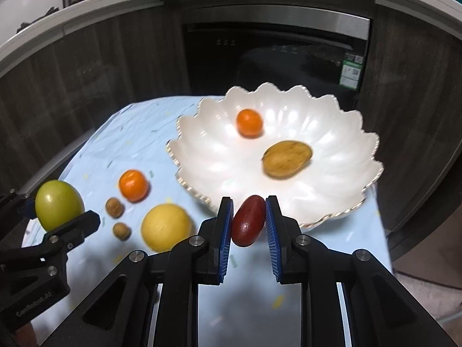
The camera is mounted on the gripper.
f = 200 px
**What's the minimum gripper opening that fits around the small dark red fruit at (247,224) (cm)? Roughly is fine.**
2 cm

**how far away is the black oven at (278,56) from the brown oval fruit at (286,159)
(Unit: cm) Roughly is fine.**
34 cm

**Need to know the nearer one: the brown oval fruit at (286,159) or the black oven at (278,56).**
The brown oval fruit

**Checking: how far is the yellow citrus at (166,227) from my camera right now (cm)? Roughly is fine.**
17 cm

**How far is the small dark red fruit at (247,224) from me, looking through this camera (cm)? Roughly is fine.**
10 cm

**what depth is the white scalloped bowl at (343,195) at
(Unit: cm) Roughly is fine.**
22 cm

